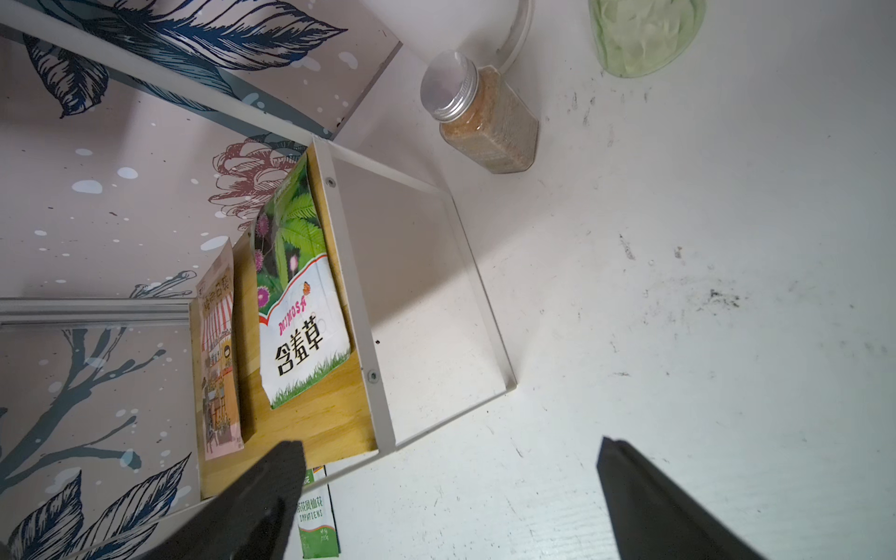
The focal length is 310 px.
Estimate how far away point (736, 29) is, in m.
0.216
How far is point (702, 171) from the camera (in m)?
0.222
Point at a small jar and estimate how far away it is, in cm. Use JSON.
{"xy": [490, 127], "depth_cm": 23.5}
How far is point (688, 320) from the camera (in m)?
0.222
